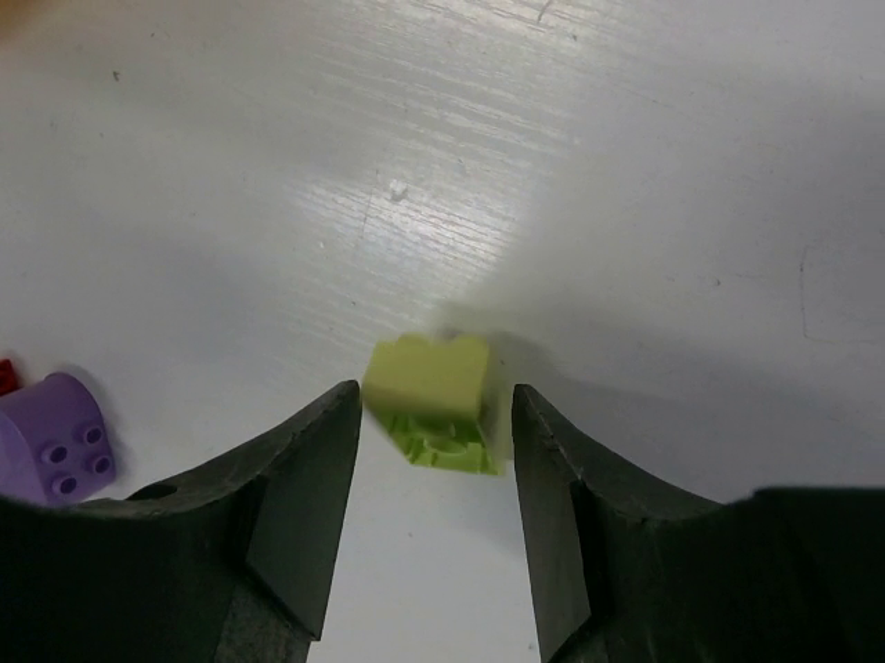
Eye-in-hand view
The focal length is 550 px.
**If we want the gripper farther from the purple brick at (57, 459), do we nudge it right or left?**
right

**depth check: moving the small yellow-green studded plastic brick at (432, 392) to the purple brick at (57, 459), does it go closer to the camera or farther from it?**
farther

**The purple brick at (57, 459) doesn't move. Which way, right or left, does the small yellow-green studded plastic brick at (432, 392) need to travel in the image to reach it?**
left

